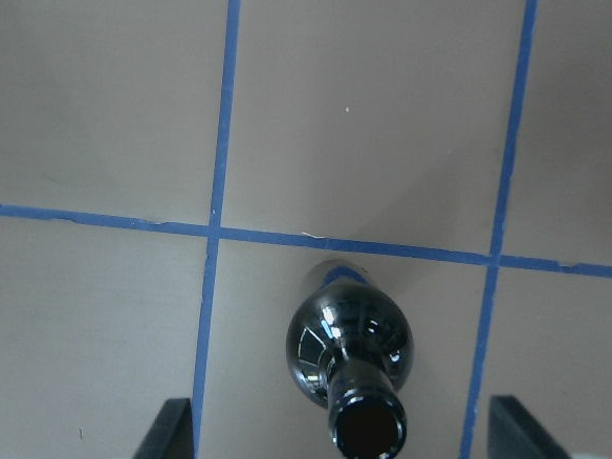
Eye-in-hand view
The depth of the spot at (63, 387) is 17.0 inches.
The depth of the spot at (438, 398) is 16.8 inches.
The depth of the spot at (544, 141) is 16.1 inches.
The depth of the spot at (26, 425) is 17.2 inches.
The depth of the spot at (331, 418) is 7.1 inches.
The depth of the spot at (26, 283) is 16.8 inches.
